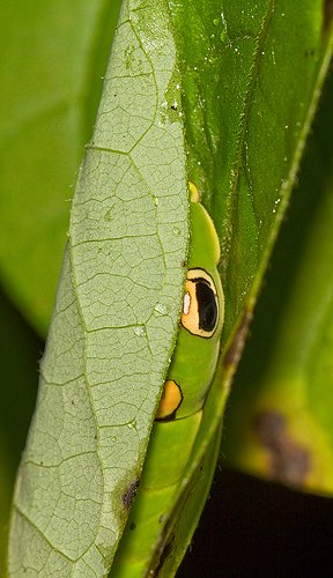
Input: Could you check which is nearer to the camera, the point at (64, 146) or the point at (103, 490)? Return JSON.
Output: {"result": "point at (103, 490)"}
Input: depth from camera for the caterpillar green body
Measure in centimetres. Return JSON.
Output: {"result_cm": 13.6}
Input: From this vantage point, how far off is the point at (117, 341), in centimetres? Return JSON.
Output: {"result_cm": 13.4}
